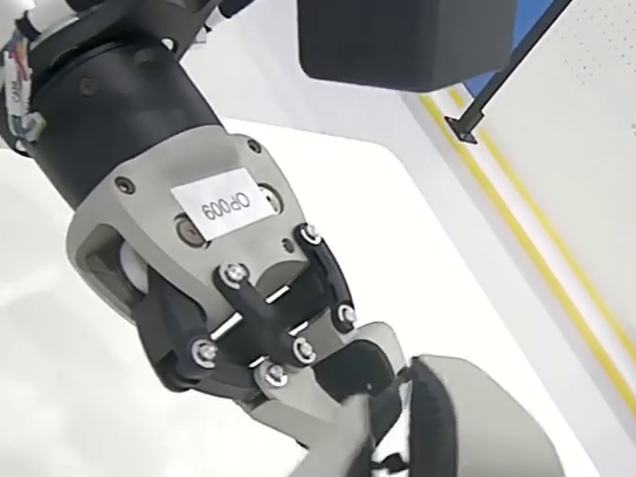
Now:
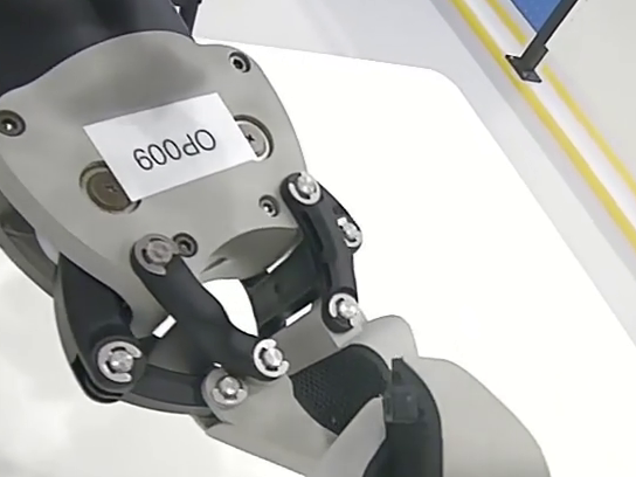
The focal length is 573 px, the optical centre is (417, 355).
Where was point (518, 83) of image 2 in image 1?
[456, 143]
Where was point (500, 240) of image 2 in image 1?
[437, 304]
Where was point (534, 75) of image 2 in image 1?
[471, 137]
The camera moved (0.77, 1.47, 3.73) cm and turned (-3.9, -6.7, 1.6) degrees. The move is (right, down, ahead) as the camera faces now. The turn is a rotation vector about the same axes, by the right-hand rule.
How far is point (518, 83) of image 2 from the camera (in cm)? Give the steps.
Match in image 1: (456, 143)
Lens distortion: small
Corrected for the turn = (456, 143) rotated by (3.9, 6.7, -1.6) degrees = (519, 92)
Parallax in y = 92 − 83 = 9 px, too small to triangulate
Depth ≈ 179.5 cm
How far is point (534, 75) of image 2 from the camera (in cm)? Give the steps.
Match in image 1: (471, 137)
Lens distortion: small
Corrected for the turn = (471, 137) rotated by (3.9, 6.7, -1.6) degrees = (535, 84)
Parallax in y = 84 − 75 = 9 px, too small to triangulate
Depth ≈ 180.0 cm
